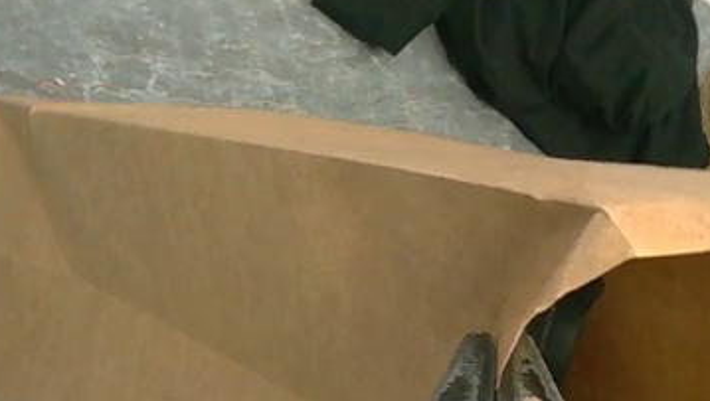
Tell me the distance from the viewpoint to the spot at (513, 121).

Roughly 61.8 cm.

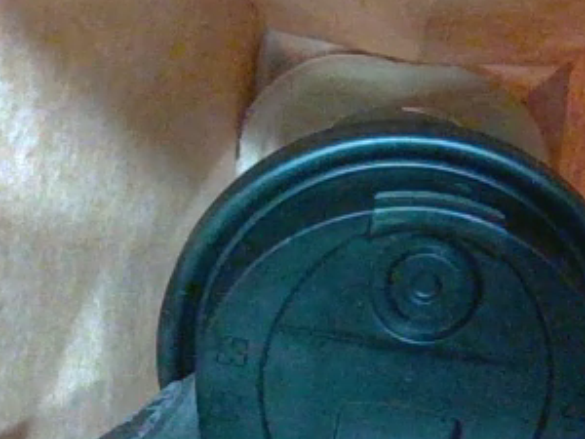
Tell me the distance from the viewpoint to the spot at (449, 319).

Roughly 13.3 cm.

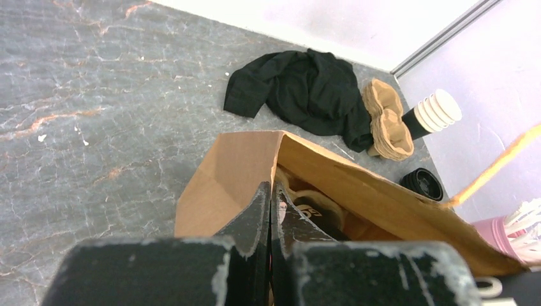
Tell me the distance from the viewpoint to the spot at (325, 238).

Roughly 7.8 cm.

